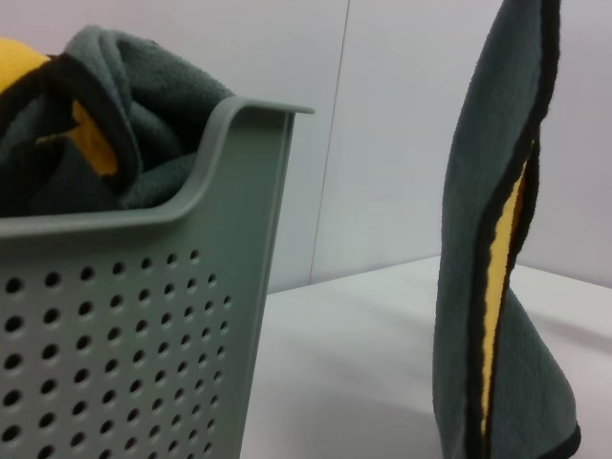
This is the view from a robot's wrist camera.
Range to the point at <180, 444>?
0.224 meters
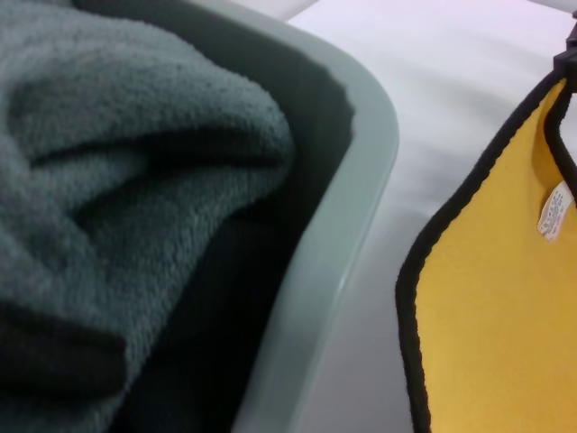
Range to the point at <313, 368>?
0.087 meters
